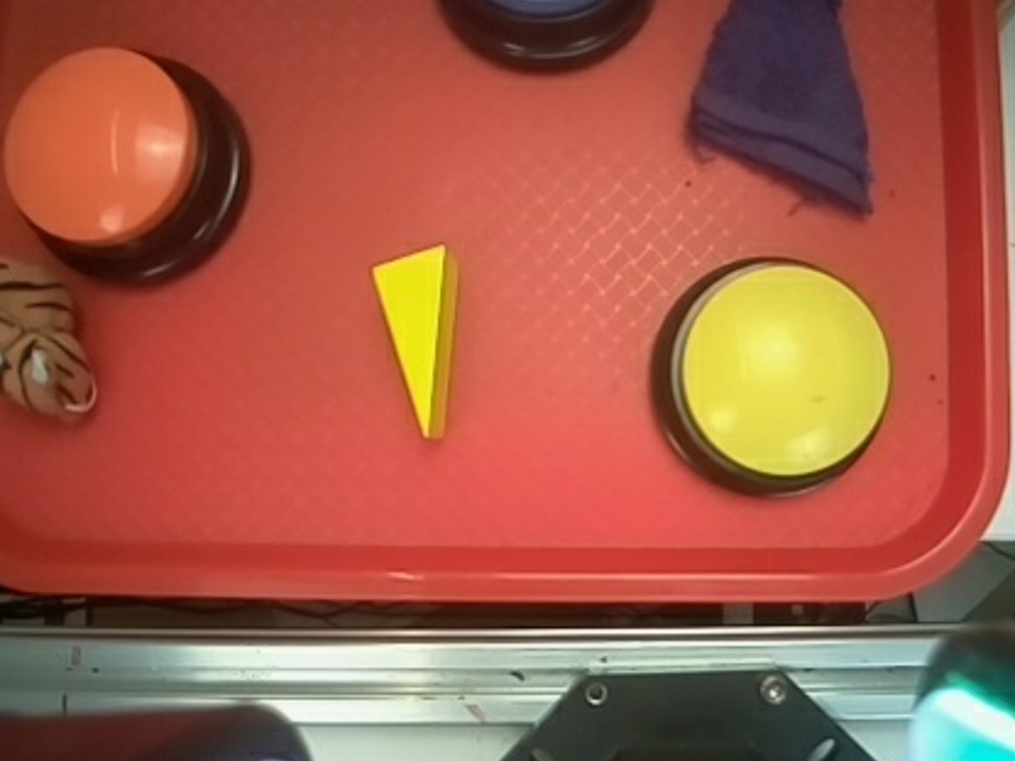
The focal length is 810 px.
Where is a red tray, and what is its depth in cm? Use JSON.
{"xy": [248, 532], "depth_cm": 28.8}
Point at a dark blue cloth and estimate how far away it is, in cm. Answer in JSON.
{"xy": [791, 55], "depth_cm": 28.9}
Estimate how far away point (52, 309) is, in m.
0.271
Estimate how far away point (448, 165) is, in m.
0.294
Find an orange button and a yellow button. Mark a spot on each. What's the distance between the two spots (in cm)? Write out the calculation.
Orange button: pixel (106, 155), depth ~ 26.2 cm
Yellow button: pixel (781, 370), depth ~ 26.2 cm
Offset in the image plane ~ 23.8 cm
Depth offset = 26.2 - 26.2 = 0.0 cm
Distance = sqrt(offset in the image plane**2 + depth offset**2) = sqrt(23.8**2 + 0.0**2) = 23.8 cm
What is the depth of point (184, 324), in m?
0.291
